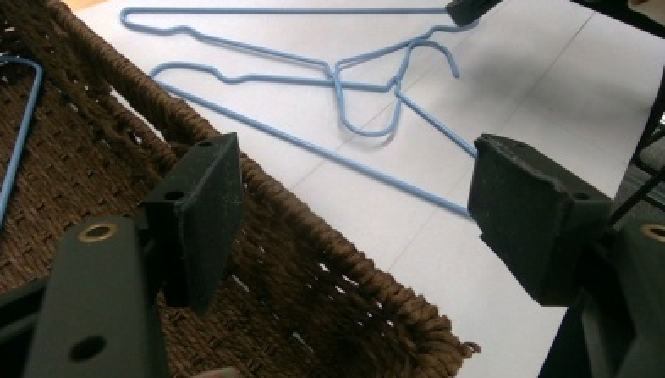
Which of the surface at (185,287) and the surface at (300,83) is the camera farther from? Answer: The surface at (300,83) is farther.
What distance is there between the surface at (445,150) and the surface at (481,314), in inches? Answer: About 5.5 in apart.
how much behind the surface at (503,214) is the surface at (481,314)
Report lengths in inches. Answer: 5.6 in, approximately.
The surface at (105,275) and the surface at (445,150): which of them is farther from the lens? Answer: The surface at (445,150) is further.
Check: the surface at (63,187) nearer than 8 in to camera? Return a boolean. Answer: False
